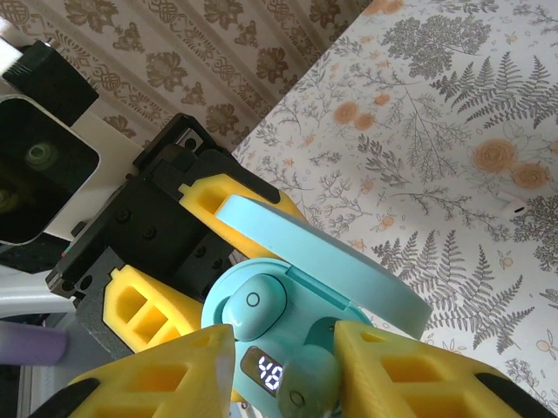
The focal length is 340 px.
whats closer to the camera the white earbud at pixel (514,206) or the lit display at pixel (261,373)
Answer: lit display
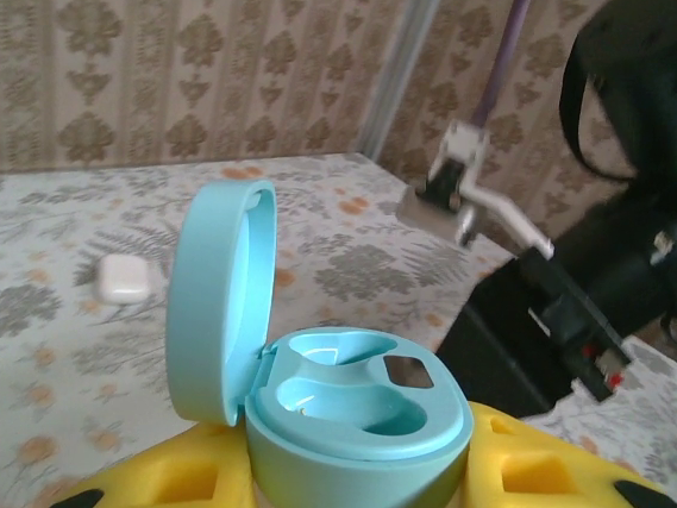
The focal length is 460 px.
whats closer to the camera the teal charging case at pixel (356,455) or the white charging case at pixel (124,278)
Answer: teal charging case
